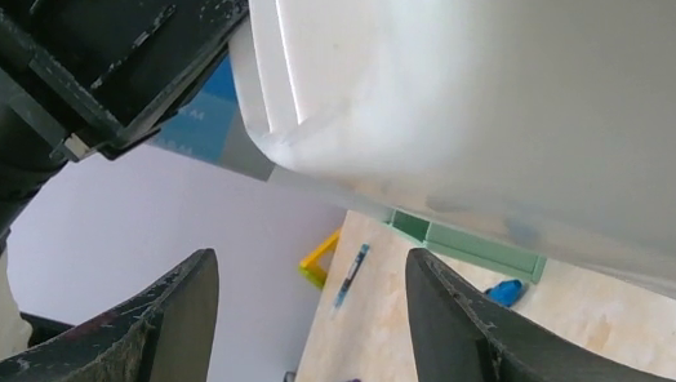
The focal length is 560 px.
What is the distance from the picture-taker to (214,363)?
39.40 inches

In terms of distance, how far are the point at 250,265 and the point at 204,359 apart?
35.05 inches

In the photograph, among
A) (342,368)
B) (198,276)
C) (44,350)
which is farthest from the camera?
(342,368)

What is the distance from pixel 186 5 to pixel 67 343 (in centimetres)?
16.1

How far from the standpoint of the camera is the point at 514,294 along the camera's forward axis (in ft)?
1.34

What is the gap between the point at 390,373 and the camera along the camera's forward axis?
1.933ft

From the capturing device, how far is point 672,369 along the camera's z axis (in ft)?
0.90

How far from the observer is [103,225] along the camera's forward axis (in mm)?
937

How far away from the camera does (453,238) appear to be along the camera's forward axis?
386 millimetres

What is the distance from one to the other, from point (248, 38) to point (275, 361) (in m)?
0.90

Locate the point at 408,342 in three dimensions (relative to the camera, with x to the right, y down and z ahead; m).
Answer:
(0.071, 0.154, 0.572)

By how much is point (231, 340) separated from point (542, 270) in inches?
28.65

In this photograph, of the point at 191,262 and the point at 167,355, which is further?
the point at 191,262

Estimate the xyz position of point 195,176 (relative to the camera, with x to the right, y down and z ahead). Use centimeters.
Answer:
(-24.9, -2.6, 96.8)

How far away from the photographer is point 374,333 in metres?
0.67

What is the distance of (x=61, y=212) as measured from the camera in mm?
919

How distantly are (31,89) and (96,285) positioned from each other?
804 millimetres

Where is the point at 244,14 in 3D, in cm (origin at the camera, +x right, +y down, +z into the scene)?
(-3.6, -6.8, 21.4)

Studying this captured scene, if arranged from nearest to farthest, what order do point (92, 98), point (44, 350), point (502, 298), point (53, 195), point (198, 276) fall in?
point (44, 350), point (198, 276), point (92, 98), point (502, 298), point (53, 195)

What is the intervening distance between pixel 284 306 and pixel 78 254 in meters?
0.37

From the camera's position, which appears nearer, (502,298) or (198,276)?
(198,276)

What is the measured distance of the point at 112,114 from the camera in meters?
0.22
